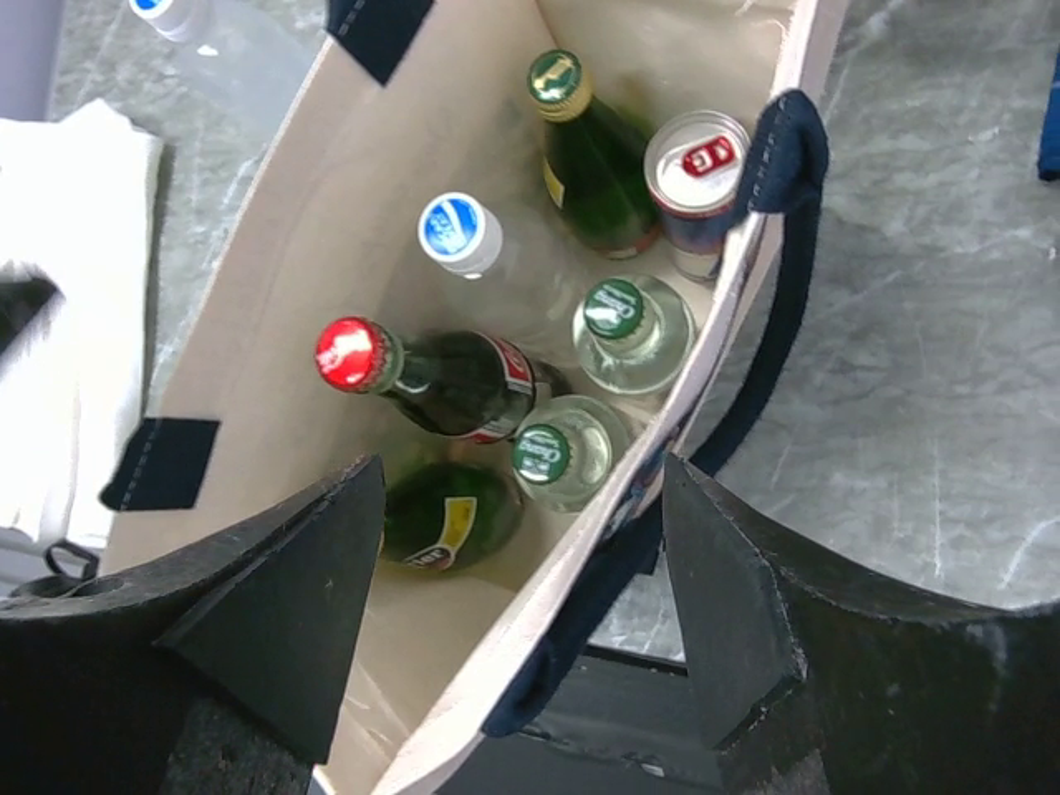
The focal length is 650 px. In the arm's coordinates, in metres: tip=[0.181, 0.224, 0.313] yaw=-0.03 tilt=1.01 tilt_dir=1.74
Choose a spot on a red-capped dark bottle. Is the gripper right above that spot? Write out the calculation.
Red-capped dark bottle: at (466, 385)
Where the gripper would land: (676, 467)
Gap right in the image ≈ -0.074 m
Gap up in the image ≈ 0.038 m
Image right, in the arm's axes = (cos(yaw), sin(yaw)) = (cos(-0.03), sin(-0.03)) = (1.000, -0.030)
Image up, in the arm's axes = (-sin(yaw), cos(yaw)) = (0.030, 1.000)
Move = gap right * image right + gap up * image up = -0.074 * (1.000, -0.030) + 0.038 * (0.030, 1.000) = (-0.073, 0.040) m
New position = tip + move = (0.181, 0.224) + (-0.073, 0.040) = (0.108, 0.264) m
Distance to move = sqrt((-0.073)^2 + 0.040^2) = 0.083 m
Lined up (within 0.02 m)? 0.083 >= 0.02, so no
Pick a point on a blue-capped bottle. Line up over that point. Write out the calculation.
Blue-capped bottle: at (514, 280)
Where the gripper would land: (676, 467)
Gap right in the image ≈ -0.053 m
Gap up in the image ≈ 0.086 m
Image right, in the arm's axes = (cos(yaw), sin(yaw)) = (cos(-0.03), sin(-0.03)) = (1.000, -0.030)
Image up, in the arm's axes = (-sin(yaw), cos(yaw)) = (0.030, 1.000)
Move = gap right * image right + gap up * image up = -0.053 * (1.000, -0.030) + 0.086 * (0.030, 1.000) = (-0.050, 0.088) m
New position = tip + move = (0.181, 0.224) + (-0.050, 0.088) = (0.131, 0.312) m
Distance to move = sqrt((-0.050)^2 + 0.088^2) = 0.101 m
Lined up to begin with (within 0.02 m)? 0.101 >= 0.02, so no
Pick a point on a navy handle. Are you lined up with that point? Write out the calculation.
Navy handle: at (785, 169)
Where the gripper would land: (676, 467)
Gap right in the image ≈ 0.062 m
Gap up in the image ≈ 0.085 m
Image right, in the arm's axes = (cos(yaw), sin(yaw)) = (cos(-0.03), sin(-0.03)) = (1.000, -0.030)
Image up, in the arm's axes = (-sin(yaw), cos(yaw)) = (0.030, 1.000)
Move = gap right * image right + gap up * image up = 0.062 * (1.000, -0.030) + 0.085 * (0.030, 1.000) = (0.065, 0.083) m
New position = tip + move = (0.181, 0.224) + (0.065, 0.083) = (0.246, 0.307) m
Distance to move = sqrt(0.065^2 + 0.083^2) = 0.105 m
Lined up (within 0.02 m)? 0.105 >= 0.02, so no
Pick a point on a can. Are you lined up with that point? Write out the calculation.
Can: at (698, 153)
Where the gripper would land: (676, 467)
Gap right in the image ≈ 0.029 m
Gap up in the image ≈ 0.153 m
Image right, in the arm's axes = (cos(yaw), sin(yaw)) = (cos(-0.03), sin(-0.03)) = (1.000, -0.030)
Image up, in the arm's axes = (-sin(yaw), cos(yaw)) = (0.030, 1.000)
Move = gap right * image right + gap up * image up = 0.029 * (1.000, -0.030) + 0.153 * (0.030, 1.000) = (0.034, 0.152) m
New position = tip + move = (0.181, 0.224) + (0.034, 0.152) = (0.215, 0.376) m
Distance to move = sqrt(0.034^2 + 0.152^2) = 0.156 m
Lined up (within 0.02 m)? 0.156 >= 0.02, so no
